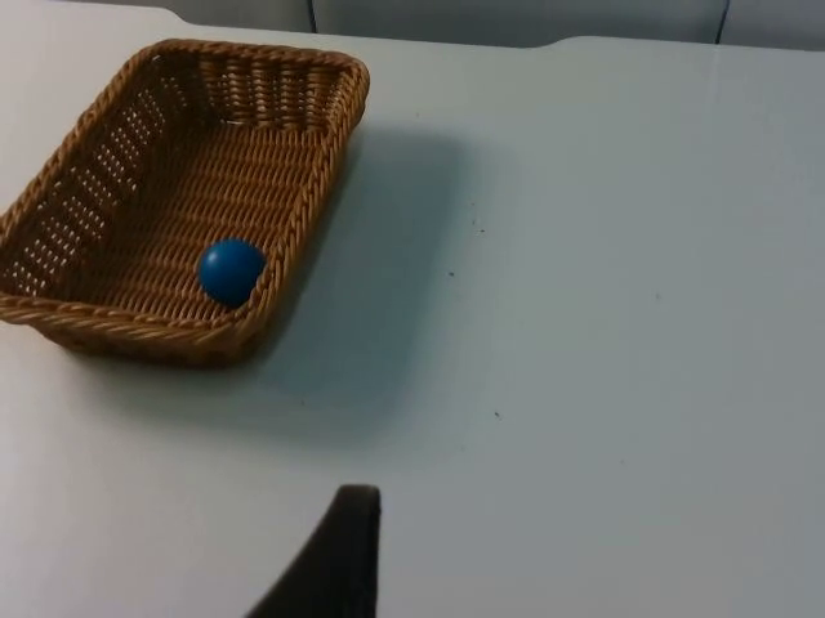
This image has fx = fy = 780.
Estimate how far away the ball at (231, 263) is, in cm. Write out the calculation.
Actual span ≈ 4.3 cm
Edges: (213, 299), (244, 240)
Span in pixels = √((244 - 213)² + (299 - 240)²) = 67 px
Distance = focal length · actual span / span in pixels = 780 · 4.3 / 67 = 50.1 cm
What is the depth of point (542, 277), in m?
0.52
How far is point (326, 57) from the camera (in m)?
0.58
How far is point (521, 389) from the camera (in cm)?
45.6
